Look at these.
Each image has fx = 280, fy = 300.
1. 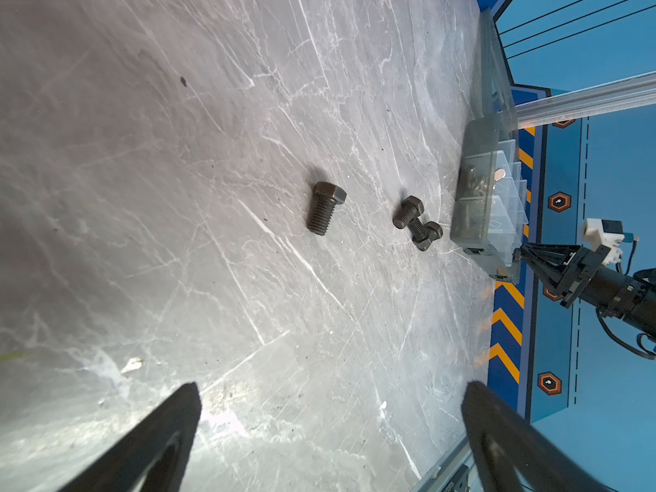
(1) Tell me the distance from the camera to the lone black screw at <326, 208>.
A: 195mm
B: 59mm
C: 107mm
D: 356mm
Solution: A
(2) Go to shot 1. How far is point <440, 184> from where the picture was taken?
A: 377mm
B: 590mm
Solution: A
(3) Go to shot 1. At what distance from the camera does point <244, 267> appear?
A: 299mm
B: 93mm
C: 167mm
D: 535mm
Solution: C
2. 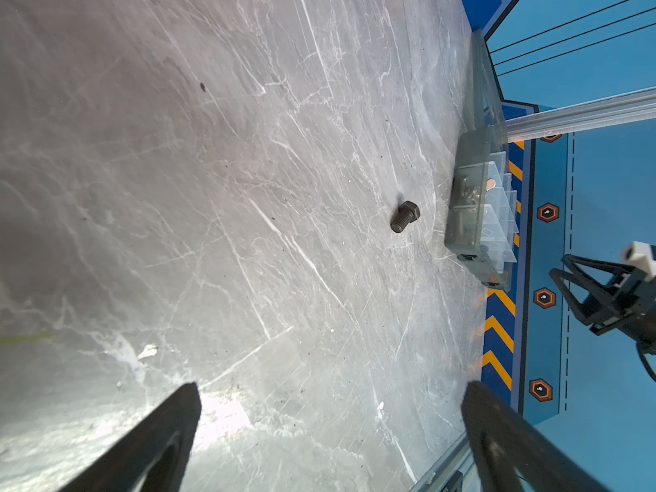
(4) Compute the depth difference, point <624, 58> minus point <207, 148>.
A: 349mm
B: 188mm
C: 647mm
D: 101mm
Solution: A
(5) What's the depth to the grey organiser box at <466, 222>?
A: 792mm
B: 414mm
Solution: B
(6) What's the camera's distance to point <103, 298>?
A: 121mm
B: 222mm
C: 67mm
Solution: A
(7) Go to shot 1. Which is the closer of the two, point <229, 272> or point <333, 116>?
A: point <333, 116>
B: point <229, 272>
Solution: B
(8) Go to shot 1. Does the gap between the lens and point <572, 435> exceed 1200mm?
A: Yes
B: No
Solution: B
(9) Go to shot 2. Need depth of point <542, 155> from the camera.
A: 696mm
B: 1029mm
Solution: A
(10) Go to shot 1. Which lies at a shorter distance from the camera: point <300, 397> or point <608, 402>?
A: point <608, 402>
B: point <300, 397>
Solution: B
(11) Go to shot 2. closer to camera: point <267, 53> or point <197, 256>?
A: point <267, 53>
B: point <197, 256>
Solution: B
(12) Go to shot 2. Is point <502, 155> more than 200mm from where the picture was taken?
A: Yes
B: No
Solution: A
